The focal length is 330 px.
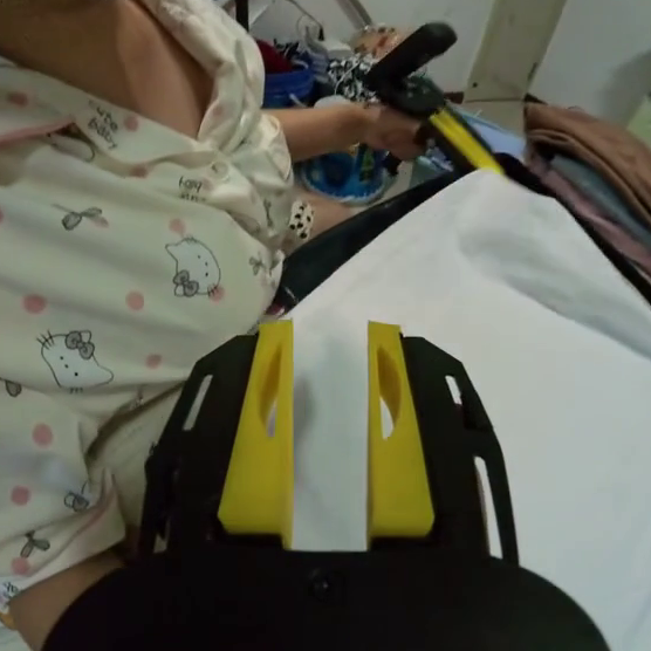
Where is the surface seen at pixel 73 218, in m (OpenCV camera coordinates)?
(-0.192, -0.082, 0.203)

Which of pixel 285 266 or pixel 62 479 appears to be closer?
pixel 62 479

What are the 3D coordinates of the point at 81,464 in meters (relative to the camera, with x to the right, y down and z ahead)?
(-0.225, 0.125, 0.240)

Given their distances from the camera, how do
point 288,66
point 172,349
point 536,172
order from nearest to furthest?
point 172,349 → point 536,172 → point 288,66

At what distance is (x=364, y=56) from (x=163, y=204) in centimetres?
175.4

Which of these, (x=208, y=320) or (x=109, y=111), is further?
(x=208, y=320)

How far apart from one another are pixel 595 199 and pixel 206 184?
86.3 cm

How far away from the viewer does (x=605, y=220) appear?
649 millimetres

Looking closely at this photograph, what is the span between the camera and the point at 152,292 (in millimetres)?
278

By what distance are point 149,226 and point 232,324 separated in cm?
14.9

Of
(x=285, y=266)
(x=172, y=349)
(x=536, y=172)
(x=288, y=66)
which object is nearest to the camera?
(x=172, y=349)

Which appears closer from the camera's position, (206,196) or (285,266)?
(206,196)

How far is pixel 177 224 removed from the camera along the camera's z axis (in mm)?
290

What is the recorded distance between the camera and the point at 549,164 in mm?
651

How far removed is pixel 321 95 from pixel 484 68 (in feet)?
7.18

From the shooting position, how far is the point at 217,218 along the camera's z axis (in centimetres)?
33.5

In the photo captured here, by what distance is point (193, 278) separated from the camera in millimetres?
310

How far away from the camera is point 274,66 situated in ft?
4.13

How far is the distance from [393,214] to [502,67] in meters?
3.49

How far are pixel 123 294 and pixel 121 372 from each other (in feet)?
0.25

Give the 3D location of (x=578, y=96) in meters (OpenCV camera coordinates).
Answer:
(2.803, -2.580, 2.512)

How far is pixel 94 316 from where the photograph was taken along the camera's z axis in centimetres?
23.7

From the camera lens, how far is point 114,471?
1.107 ft
